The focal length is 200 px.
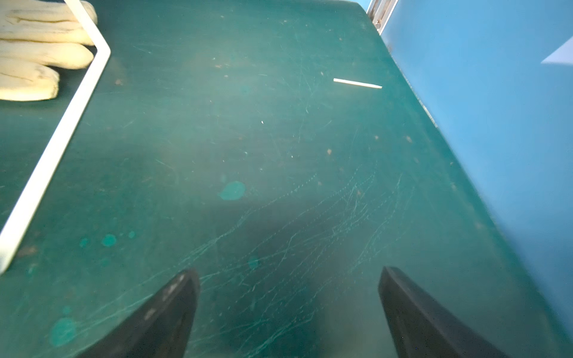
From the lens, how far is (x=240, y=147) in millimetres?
186

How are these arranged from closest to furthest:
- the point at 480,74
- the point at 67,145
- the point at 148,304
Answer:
1. the point at 148,304
2. the point at 67,145
3. the point at 480,74

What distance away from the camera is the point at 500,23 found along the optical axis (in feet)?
0.774

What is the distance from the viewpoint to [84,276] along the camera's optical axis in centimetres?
12.4

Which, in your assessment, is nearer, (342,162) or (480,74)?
(342,162)

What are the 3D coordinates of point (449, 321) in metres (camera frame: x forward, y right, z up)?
(0.062, 0.050, -0.043)

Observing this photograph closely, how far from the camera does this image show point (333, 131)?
213 mm

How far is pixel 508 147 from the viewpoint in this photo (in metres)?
0.238

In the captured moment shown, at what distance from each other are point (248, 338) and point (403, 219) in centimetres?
14.8

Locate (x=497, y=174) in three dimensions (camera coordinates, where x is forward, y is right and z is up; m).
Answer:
(0.249, 0.262, -0.005)

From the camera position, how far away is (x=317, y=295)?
13.8 cm

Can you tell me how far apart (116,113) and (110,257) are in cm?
12.0

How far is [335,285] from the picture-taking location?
0.143 m

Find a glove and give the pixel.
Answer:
(37,52)

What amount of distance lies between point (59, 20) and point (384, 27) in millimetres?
488

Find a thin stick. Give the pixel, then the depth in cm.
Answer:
[356, 83], 25.7 cm

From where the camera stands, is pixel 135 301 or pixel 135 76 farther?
pixel 135 76

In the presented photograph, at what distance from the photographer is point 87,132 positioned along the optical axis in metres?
0.169

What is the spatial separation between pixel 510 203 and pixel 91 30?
0.489 metres
